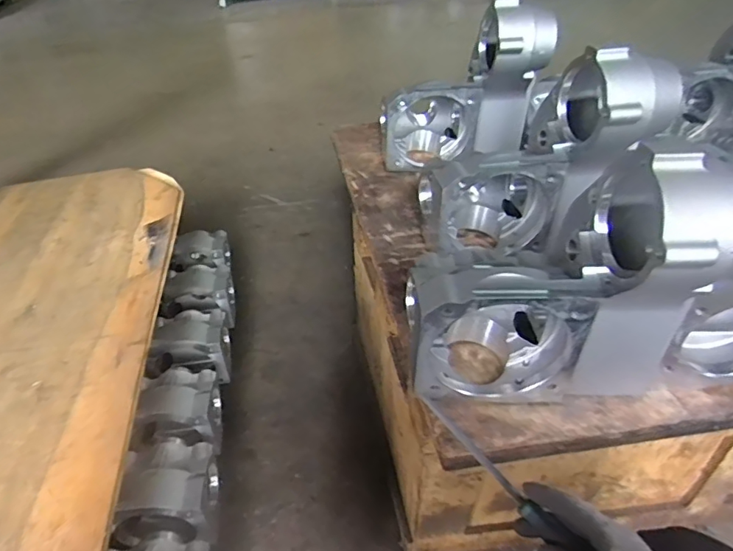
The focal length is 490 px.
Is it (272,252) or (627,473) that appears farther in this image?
(272,252)

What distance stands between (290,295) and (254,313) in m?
0.13

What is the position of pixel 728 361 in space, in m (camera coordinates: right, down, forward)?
(0.437, 0.102, 0.667)

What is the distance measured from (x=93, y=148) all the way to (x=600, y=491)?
8.785 feet

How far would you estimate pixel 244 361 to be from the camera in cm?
132.5

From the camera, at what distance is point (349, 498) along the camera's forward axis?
1.05 metres

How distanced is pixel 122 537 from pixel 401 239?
68.7cm

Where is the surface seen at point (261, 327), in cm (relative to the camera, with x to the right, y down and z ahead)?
(-31.2, 15.2, 142.9)

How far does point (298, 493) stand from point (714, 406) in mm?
756

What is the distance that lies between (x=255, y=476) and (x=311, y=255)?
0.79m

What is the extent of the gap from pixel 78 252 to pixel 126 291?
0.578ft

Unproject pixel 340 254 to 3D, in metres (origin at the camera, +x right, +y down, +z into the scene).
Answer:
(-0.097, -0.074, 1.706)

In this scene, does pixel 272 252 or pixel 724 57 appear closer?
pixel 724 57

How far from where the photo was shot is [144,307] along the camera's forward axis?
770 mm

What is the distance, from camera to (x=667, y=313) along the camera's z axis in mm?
573

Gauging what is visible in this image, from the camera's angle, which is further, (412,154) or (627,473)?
(412,154)

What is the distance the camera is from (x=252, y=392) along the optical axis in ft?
4.12

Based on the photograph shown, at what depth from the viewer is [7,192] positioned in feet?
3.38

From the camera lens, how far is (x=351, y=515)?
1.03m

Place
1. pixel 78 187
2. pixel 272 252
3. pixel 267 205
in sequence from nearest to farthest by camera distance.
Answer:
pixel 78 187
pixel 272 252
pixel 267 205

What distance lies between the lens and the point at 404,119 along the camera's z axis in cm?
114.2

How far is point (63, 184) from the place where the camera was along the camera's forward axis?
1057mm

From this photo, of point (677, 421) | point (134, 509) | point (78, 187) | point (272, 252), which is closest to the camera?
point (677, 421)
